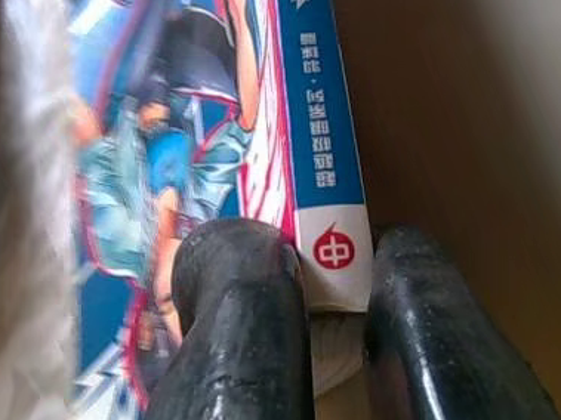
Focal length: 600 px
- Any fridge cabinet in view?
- no
